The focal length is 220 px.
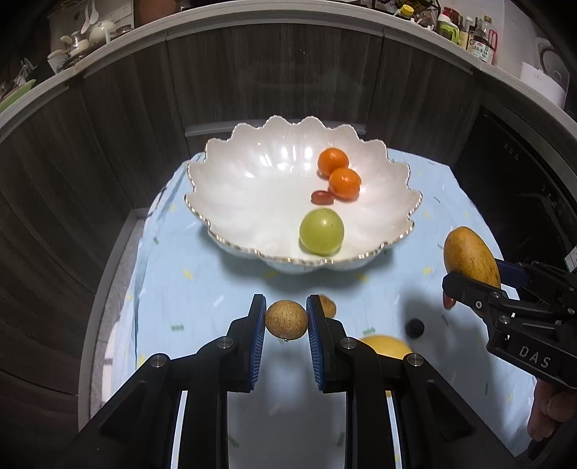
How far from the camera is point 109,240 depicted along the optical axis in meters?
0.692

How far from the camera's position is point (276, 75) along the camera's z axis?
1.542ft

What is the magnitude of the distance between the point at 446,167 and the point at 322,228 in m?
0.369

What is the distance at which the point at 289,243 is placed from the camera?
9.78 inches

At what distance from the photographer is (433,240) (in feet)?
0.875

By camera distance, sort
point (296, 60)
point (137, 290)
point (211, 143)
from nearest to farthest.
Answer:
1. point (137, 290)
2. point (211, 143)
3. point (296, 60)

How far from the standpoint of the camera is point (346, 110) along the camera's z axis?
556 millimetres

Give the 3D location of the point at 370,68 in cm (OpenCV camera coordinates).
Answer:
(23.4, -49.2, 43.6)

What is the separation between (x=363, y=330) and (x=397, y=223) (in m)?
0.119

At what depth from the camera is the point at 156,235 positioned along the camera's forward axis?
250mm

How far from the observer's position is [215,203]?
25.1 centimetres

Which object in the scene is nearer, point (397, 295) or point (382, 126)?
point (397, 295)

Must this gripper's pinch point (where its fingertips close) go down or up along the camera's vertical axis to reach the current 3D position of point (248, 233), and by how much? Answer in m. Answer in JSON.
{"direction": "up", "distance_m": 0.048}

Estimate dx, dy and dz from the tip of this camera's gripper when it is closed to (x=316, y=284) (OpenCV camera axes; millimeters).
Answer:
(32, 6, 98)

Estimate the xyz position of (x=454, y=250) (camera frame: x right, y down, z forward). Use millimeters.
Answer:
(118, 3, 122)

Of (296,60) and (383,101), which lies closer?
(296,60)

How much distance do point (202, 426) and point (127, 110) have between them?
0.816 metres

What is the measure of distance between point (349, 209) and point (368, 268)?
8.7cm

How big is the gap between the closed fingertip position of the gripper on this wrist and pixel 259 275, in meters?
0.105

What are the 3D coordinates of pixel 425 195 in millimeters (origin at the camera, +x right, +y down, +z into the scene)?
(244, -87, 324)

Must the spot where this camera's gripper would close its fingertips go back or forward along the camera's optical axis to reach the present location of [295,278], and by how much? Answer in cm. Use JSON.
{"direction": "forward", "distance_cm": 10.2}

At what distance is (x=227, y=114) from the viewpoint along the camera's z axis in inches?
22.11

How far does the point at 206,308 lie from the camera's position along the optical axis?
207mm

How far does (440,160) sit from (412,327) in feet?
2.591

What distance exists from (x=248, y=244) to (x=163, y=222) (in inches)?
5.08

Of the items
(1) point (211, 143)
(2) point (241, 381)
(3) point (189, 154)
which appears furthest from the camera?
(3) point (189, 154)

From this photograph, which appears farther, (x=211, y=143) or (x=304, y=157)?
(x=304, y=157)
